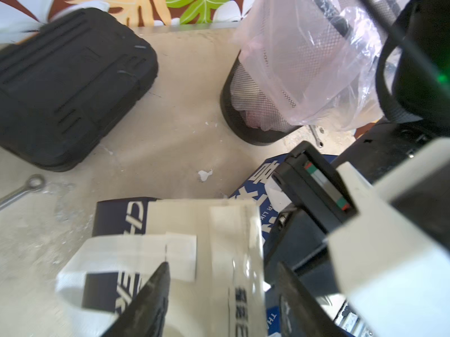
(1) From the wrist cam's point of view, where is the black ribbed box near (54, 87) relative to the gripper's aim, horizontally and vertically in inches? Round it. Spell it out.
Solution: Left nine inches / up two inches.
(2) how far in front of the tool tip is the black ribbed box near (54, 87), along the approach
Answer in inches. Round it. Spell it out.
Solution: Eight inches.
